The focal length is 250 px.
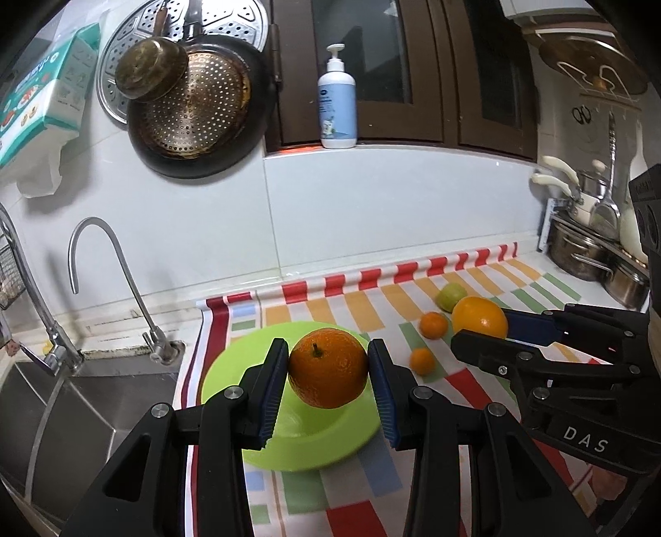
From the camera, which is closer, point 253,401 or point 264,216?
point 253,401

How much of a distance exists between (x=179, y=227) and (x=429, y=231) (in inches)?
17.92

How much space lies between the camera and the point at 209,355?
0.340 m

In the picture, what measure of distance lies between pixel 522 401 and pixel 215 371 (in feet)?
1.039

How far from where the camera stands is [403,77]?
1.213ft

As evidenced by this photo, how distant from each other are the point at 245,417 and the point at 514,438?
85 millimetres

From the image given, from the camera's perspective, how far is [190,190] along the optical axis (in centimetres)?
33.2

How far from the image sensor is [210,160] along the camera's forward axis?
295mm

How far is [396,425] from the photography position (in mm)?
69

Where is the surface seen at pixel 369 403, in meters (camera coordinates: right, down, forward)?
(0.045, 0.130, 0.245)

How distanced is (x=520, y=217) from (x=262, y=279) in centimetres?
64.9

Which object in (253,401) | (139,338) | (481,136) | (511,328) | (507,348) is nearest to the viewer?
(253,401)

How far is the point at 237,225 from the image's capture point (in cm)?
38.0

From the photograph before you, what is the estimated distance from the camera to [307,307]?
1.417 ft

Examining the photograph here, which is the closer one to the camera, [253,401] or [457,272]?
[253,401]

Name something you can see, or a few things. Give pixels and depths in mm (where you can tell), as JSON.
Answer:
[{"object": "green plate", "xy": [314, 446], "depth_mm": 207}, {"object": "stem", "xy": [317, 352], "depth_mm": 109}, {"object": "rack", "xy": [555, 212]}, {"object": "sink", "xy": [50, 413]}, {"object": "soap bottle", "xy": [337, 103], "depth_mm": 322}]

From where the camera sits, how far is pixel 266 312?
42.8 centimetres

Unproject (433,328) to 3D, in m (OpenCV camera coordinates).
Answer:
(0.146, 0.065, 0.326)
